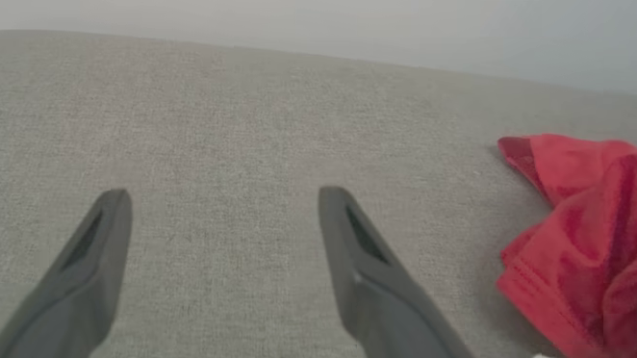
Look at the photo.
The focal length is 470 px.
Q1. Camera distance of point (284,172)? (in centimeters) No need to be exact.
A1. It's about 30cm away.

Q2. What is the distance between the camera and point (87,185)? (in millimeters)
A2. Roughly 258mm.

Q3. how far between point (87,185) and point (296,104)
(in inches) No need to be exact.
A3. Estimated: 7in.

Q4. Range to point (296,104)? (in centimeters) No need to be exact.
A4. Roughly 36cm.

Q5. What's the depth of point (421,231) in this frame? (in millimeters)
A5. Maybe 286mm.

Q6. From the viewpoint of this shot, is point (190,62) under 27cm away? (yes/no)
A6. No.

